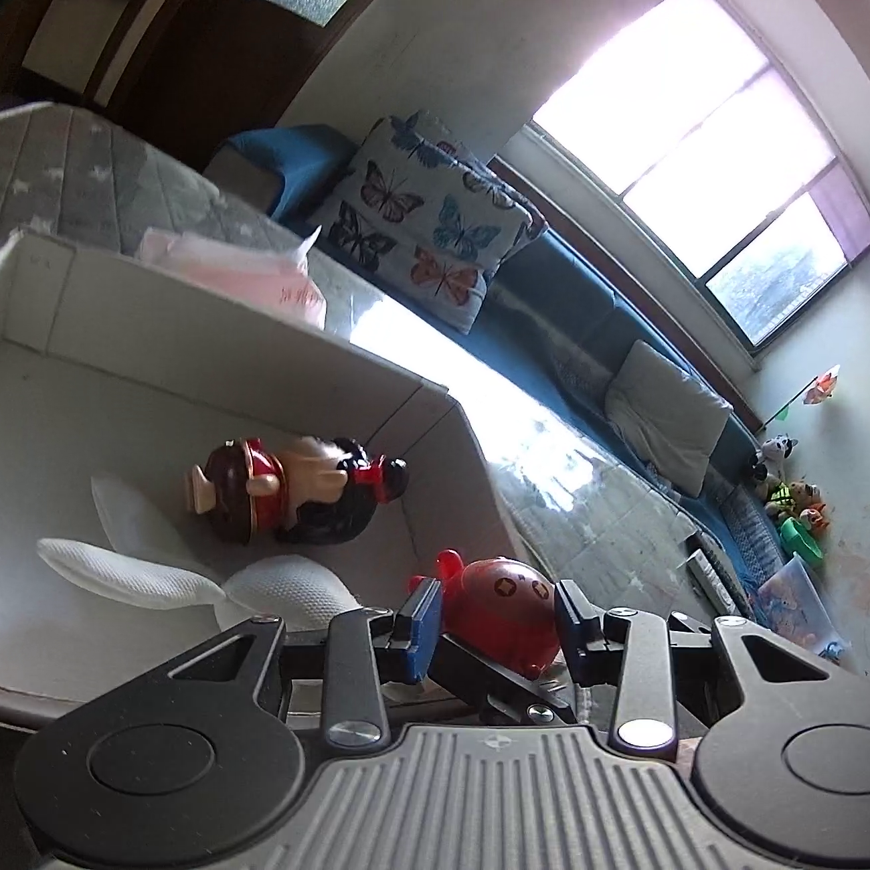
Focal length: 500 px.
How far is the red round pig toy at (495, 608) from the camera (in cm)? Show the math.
Real size ≈ 3.2 cm
Endpoints: (474, 649), (520, 562)
Size in the image = √((520 − 474)² + (649 − 562)²) = 98 px
Distance from the camera = focal length × real size / size in the image = 500 × 3.2 / 98 = 16.3 cm
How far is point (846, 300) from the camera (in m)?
2.416
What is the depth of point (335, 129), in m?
1.390
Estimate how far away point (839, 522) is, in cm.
198.2
